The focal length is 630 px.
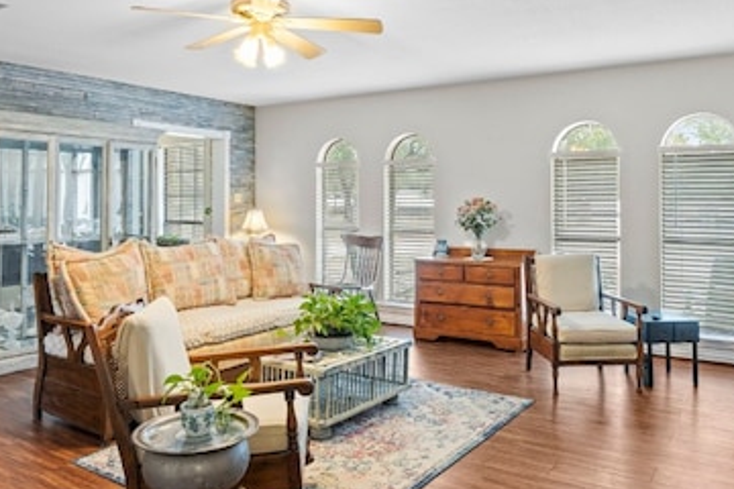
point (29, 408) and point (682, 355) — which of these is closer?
point (29, 408)

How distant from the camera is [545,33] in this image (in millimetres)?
4483

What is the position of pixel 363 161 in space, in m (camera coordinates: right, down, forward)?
(-0.03, -0.96, 7.22)

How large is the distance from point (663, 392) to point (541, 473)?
1.80 metres

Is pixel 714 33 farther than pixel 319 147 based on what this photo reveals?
No

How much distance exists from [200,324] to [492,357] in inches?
102

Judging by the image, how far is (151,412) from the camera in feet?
8.29

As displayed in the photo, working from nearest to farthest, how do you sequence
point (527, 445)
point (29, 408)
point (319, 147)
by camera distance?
1. point (527, 445)
2. point (29, 408)
3. point (319, 147)

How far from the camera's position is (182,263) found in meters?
4.93

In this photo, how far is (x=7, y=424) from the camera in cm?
400

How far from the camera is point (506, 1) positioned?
12.3 ft

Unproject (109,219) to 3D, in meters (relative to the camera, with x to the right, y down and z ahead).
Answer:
(-2.36, -0.25, 5.82)

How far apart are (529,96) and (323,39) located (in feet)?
7.73

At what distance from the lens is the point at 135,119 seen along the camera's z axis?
260 inches

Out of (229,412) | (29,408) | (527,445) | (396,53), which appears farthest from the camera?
(396,53)

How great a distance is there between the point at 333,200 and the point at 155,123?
85.8 inches

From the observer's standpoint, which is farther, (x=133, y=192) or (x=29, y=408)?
(x=133, y=192)

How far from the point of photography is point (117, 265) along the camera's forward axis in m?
4.32

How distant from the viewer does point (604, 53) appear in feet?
16.8

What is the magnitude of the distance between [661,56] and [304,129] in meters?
4.05

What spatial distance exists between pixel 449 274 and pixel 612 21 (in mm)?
2812

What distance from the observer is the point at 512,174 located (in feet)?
20.5

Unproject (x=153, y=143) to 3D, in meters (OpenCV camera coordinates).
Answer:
(-2.05, -0.98, 6.08)
